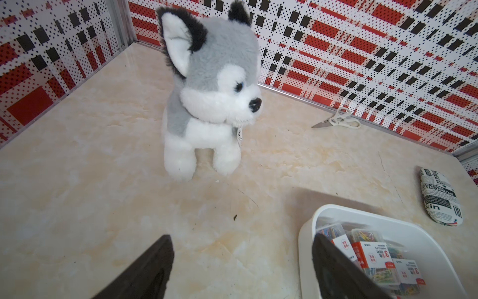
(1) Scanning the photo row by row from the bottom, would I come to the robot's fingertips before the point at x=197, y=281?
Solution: no
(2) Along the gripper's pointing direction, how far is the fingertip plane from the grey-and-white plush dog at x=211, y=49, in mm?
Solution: 118 mm
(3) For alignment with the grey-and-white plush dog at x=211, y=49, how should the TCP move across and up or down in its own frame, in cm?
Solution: 3 cm left, then 9 cm up
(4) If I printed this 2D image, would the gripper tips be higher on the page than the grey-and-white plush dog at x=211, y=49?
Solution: no
